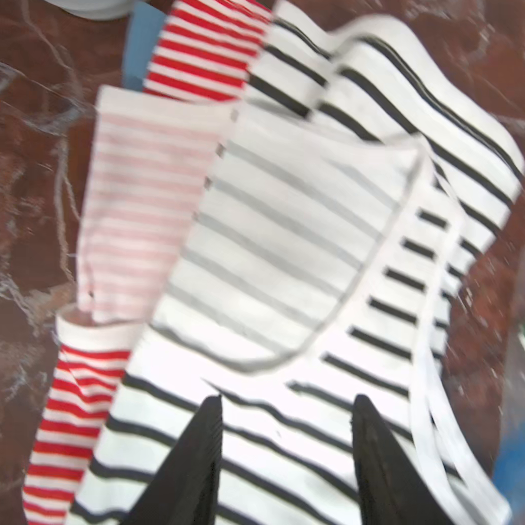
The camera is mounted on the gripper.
to get to the red-striped garment seen at [206, 42], which way does the gripper go and how far on each axis
I need it in cm. Round it. Use a full sentence.
Answer: Along the gripper's own axes, the red-striped garment seen at [206, 42] is offset from the fingertips by 4 centimetres left, 9 centimetres up and 15 centimetres forward.
